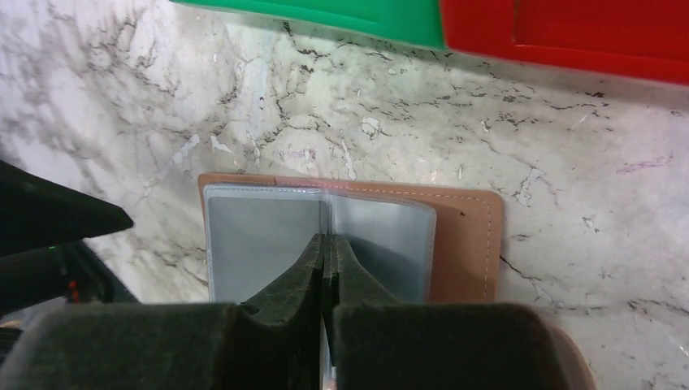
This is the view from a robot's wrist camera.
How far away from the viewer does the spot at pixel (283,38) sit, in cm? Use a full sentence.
The spot at pixel (283,38) appears at a camera distance of 15.0 cm.
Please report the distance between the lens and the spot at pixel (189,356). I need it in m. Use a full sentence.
The range from the camera to the spot at pixel (189,356) is 0.031 m.
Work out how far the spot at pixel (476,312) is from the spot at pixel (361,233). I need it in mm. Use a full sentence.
The distance from the spot at pixel (476,312) to the spot at pixel (361,233) is 105 mm.
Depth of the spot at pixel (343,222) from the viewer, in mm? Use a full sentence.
The spot at pixel (343,222) lies at roughly 143 mm from the camera.
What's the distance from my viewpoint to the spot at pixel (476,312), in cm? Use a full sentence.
Along the camera's viewing axis, the spot at pixel (476,312) is 3.3 cm out.
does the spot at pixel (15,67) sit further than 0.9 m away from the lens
nope
